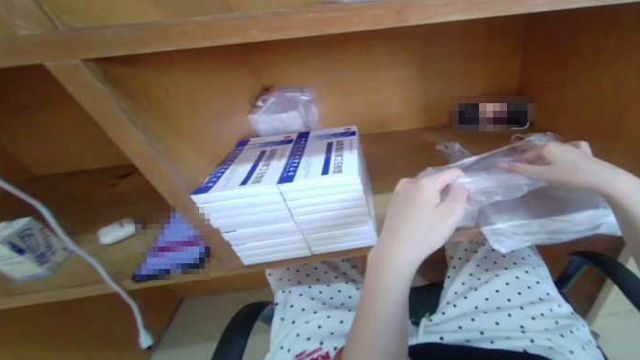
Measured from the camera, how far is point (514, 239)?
349mm

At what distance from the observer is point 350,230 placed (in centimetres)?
37.0

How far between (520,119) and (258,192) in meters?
0.536

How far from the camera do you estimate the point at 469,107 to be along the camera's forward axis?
0.580 metres

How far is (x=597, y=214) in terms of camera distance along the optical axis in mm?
327

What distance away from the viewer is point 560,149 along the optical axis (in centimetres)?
28.2

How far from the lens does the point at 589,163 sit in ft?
0.839

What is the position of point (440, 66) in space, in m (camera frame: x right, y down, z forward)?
(0.230, -0.291, 0.518)

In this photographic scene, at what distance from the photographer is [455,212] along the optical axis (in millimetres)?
251

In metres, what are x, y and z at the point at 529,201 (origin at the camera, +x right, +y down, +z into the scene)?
(0.271, 0.043, 0.364)

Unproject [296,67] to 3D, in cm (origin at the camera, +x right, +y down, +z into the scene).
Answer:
(-4.8, -27.5, 55.0)

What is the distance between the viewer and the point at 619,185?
0.234 metres

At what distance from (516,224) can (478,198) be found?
0.122m

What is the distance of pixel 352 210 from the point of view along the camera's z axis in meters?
0.339

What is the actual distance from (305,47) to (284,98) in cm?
13.7

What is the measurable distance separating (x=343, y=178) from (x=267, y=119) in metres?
0.242
